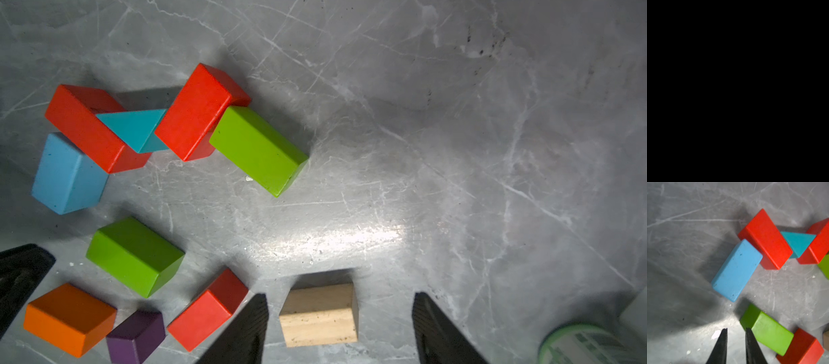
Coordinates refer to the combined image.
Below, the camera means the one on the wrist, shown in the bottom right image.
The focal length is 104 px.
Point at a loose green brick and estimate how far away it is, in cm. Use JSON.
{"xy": [766, 332], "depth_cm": 11.9}
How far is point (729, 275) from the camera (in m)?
0.103
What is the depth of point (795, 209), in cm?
15.6
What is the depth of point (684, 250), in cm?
11.6
